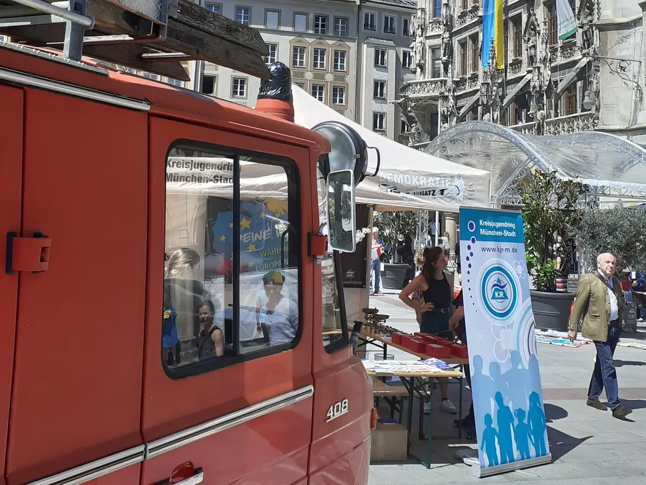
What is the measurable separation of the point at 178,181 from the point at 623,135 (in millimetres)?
31674

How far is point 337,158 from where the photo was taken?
11.0 feet

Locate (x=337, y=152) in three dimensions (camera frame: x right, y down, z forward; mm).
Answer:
(74, -473, 3344)

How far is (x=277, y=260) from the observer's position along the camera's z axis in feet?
8.96

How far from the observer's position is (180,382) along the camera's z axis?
84.9 inches

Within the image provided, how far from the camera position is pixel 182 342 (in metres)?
2.25

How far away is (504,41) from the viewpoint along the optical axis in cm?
4203

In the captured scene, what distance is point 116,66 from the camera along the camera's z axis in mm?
3052

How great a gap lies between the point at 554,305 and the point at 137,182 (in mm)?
13446

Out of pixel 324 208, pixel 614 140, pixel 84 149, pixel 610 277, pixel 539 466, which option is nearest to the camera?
pixel 84 149

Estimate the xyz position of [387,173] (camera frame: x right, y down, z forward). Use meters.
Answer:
(0.79, -0.86, 7.90)

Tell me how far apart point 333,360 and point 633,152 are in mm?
19501

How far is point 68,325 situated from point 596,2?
34.8m

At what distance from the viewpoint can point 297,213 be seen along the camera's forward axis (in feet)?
9.32

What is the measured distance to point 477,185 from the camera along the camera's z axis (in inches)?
334

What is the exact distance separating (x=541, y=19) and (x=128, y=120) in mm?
39797

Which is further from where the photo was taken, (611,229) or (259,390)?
(611,229)

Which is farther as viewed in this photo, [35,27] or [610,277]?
[610,277]

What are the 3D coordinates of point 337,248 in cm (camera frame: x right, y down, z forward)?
(7, 3, 296)

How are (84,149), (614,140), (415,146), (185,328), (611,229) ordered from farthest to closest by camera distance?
1. (415,146)
2. (614,140)
3. (611,229)
4. (185,328)
5. (84,149)

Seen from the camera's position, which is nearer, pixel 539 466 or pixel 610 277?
pixel 539 466

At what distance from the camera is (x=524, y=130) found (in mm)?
38380

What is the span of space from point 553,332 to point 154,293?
43.4ft
